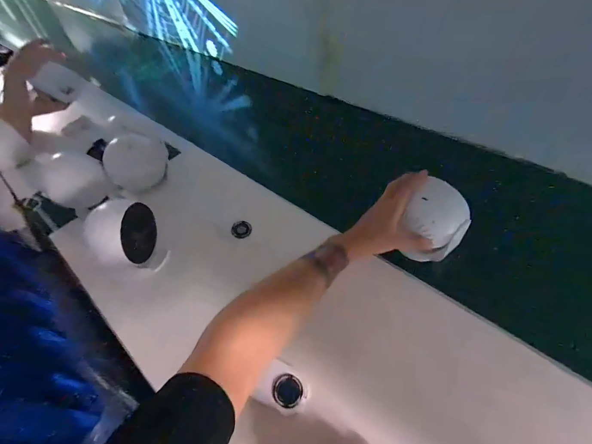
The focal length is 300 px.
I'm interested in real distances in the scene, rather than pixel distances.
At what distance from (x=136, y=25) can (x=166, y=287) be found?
1.842 meters

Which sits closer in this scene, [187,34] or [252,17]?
[252,17]

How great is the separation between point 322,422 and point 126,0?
6.769 ft

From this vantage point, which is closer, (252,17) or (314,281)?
(314,281)

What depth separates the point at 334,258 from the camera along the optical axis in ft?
1.299

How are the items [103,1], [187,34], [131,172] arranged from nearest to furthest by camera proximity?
1. [131,172]
2. [187,34]
3. [103,1]

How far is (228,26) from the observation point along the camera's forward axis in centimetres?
111.0

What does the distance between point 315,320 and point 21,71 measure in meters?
1.072

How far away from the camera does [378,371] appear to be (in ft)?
1.556

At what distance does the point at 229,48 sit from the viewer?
1.148 meters

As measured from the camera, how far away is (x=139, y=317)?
524mm

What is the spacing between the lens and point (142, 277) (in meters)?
0.530

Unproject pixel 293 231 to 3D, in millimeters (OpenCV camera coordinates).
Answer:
(-6, 24, 739)

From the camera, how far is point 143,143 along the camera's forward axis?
655mm

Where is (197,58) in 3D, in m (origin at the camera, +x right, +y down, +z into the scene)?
(-0.448, -0.745, 1.346)

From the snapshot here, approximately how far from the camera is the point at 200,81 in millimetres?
1410

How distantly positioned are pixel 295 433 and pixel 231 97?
1267 millimetres

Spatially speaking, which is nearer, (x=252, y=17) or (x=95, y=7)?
(x=252, y=17)

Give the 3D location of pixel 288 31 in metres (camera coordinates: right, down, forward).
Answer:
(-0.029, -0.688, 1.069)

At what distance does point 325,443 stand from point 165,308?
365 mm

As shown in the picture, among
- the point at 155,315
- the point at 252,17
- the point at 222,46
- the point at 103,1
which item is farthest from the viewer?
the point at 103,1

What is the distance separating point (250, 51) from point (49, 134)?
0.744 metres

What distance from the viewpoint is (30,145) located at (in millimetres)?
900
